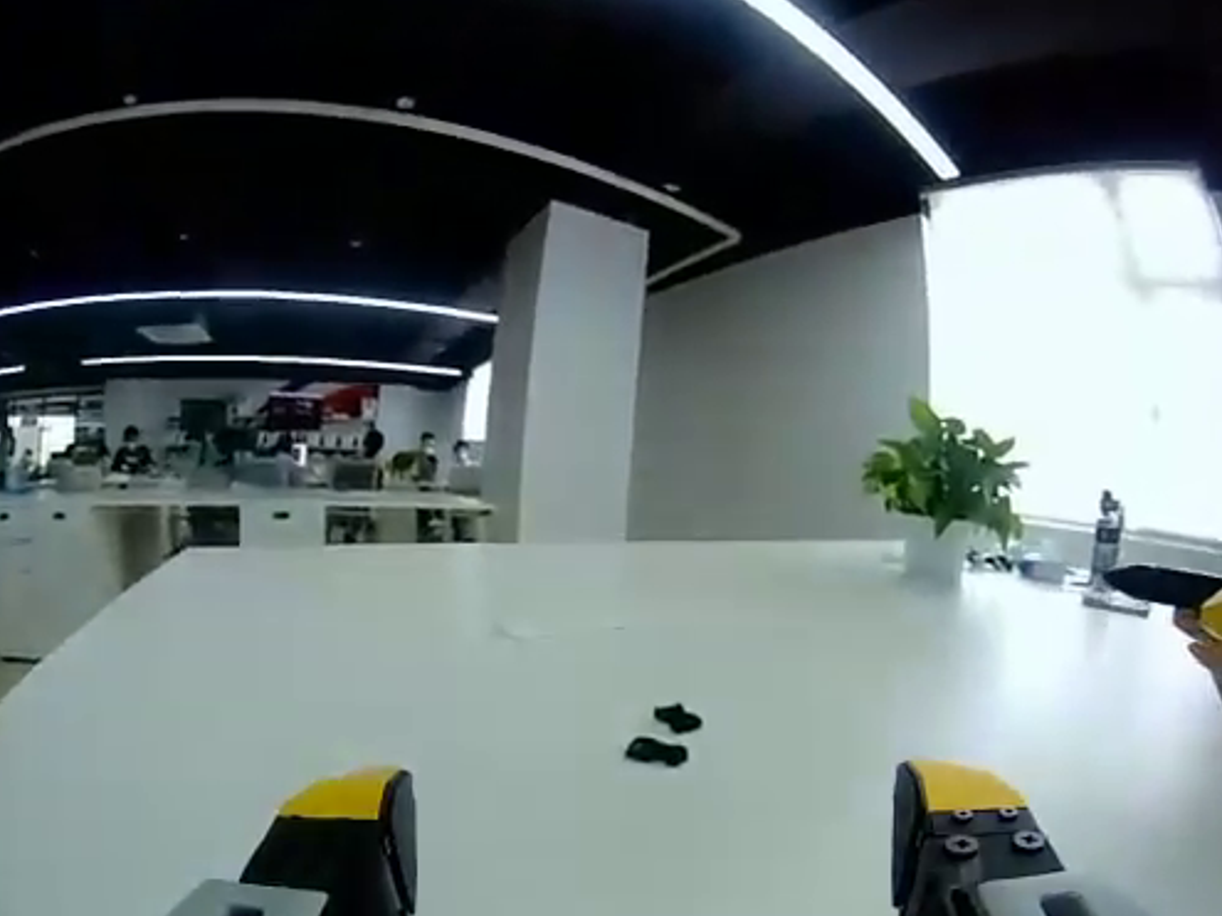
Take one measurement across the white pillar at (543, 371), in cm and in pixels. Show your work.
Physical size: about 85.0 cm
Endpoints: (494, 368), (634, 379)
Size in pixels = sqrt((634 - 494)^2 + (379 - 368)^2) = 140 px
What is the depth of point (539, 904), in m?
0.149
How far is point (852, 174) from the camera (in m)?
2.178
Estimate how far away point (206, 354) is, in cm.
364.4
